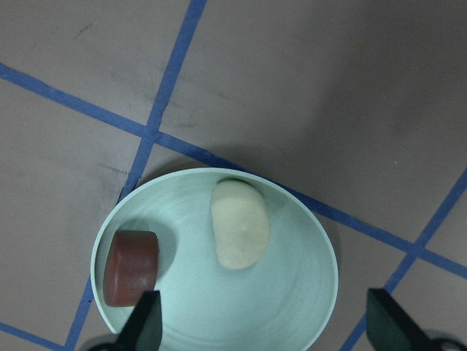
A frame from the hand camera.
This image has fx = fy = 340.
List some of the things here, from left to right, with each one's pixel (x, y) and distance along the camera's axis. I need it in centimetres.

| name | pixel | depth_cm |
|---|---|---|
| dark red block | [131, 268] | 24.8 |
| cream oblong object | [241, 225] | 23.7 |
| light green plate | [283, 302] | 29.9 |

